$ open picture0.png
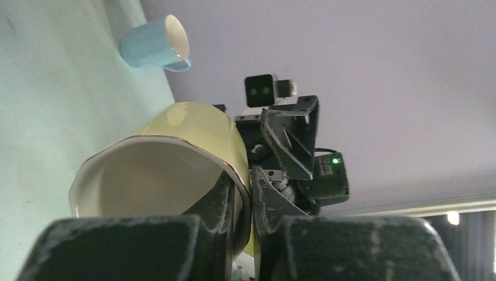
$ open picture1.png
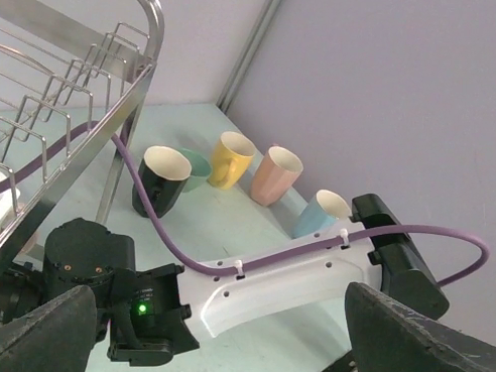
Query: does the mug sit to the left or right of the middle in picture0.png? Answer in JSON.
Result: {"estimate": "left"}
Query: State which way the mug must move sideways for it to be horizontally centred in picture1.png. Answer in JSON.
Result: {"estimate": "right"}
